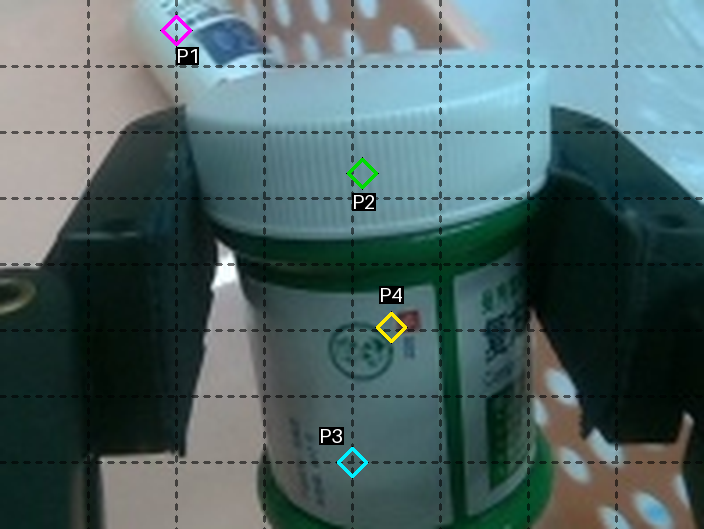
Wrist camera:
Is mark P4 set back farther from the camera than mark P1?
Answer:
no
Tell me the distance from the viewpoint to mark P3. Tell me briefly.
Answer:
In this image, the depth of mark P3 is roughly 0.089 m.
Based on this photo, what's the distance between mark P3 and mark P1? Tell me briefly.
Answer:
Mark P3 and mark P1 sit about 0.153 m from each other.
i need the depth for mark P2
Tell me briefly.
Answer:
Mark P2 is at a depth of 0.074 m.
